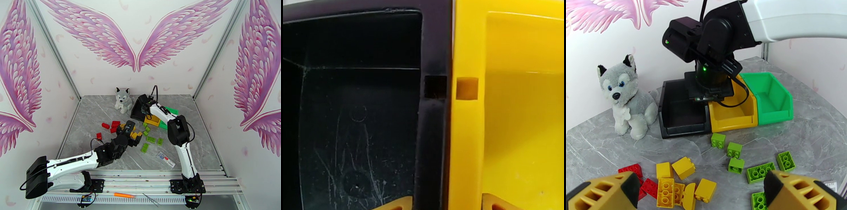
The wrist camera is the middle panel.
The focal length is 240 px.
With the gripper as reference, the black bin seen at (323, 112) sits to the left.
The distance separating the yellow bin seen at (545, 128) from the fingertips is eight centimetres.
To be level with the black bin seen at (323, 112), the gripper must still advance seven centimetres.
